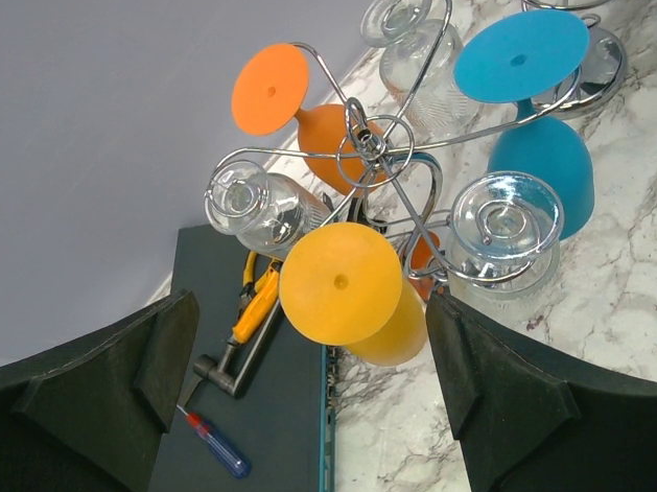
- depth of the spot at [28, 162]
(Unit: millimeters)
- Close to 513 mm.
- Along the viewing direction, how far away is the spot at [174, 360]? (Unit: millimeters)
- Looks like 131 mm.
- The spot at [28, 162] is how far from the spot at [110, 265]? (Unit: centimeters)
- Around 22.1 cm, point to point.
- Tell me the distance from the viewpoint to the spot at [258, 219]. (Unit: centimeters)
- The spot at [258, 219] sits about 30.0 cm away.
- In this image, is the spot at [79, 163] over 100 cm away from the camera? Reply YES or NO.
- NO.
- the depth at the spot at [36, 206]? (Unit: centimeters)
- It's 55.0 cm away.
